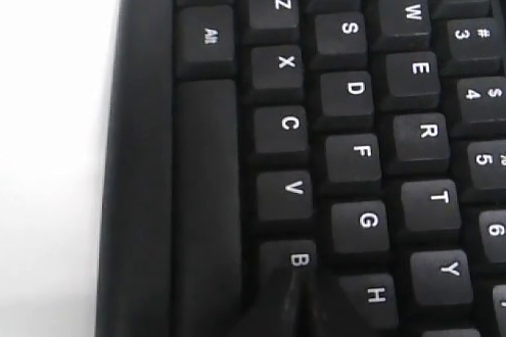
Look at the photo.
### Sliding the keyboard at pixel <400, 132> straight sideways out of the frame, which way is the longer trip, left or right?
Left.

### Would the centre of the photo get closer to the keyboard at pixel <400, 132> if the keyboard at pixel <400, 132> were nudged slightly leftward?
Yes.

